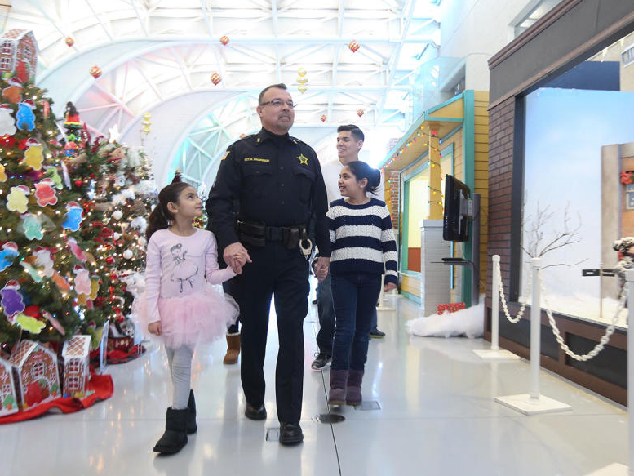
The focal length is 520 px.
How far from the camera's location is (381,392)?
3905mm

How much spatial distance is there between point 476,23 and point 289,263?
9884mm

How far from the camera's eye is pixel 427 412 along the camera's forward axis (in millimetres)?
3394

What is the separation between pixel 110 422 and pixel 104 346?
141cm

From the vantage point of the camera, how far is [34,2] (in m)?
13.8

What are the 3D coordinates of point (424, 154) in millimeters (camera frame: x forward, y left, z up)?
(10238, -2154, 1658)

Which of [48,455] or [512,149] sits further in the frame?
[512,149]

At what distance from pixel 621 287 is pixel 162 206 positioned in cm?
400

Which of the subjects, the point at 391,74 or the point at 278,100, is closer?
the point at 278,100

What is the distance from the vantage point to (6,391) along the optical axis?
3.39m

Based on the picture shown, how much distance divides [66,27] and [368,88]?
12227 millimetres

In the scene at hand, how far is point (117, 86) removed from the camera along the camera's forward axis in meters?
20.3

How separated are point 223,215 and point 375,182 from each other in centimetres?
129

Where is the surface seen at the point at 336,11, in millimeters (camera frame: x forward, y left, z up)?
(17323, -676, 7568)

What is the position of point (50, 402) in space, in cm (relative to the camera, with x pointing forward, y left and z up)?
(355, 176, -108)

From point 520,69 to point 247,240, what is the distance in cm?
398

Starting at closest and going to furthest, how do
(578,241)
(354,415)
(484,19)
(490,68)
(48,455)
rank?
(48,455) < (354,415) < (578,241) < (490,68) < (484,19)

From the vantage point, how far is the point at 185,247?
110 inches

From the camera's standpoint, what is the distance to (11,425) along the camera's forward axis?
325 centimetres

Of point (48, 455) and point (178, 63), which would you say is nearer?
point (48, 455)

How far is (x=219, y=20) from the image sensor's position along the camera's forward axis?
17.3 metres

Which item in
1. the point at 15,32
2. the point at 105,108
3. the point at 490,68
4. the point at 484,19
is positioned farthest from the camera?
the point at 105,108

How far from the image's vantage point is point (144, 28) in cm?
1657
